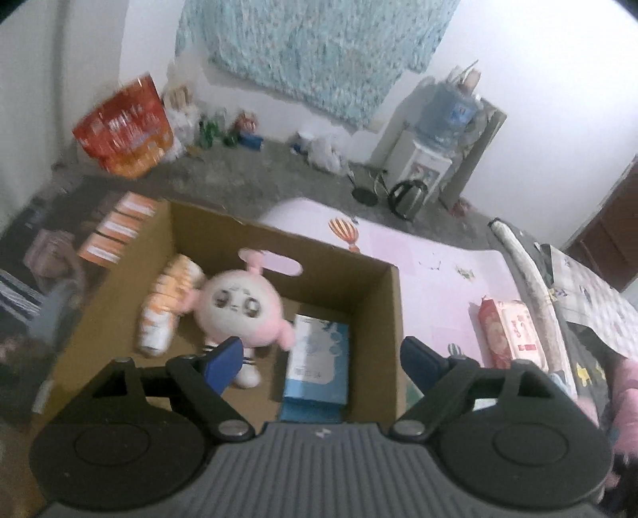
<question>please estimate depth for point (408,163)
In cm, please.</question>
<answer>Somewhere near 155.1 centimeters.</answer>
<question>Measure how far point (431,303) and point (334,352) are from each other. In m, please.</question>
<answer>0.256 meters</answer>
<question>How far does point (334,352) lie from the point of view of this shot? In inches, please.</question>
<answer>The depth is 13.8 inches.</answer>
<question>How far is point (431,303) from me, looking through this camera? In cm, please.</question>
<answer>About 52.4 centimeters.</answer>
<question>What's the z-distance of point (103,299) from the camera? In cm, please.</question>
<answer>Around 21.8 centimeters.</answer>
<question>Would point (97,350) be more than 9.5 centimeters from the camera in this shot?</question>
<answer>Yes.</answer>
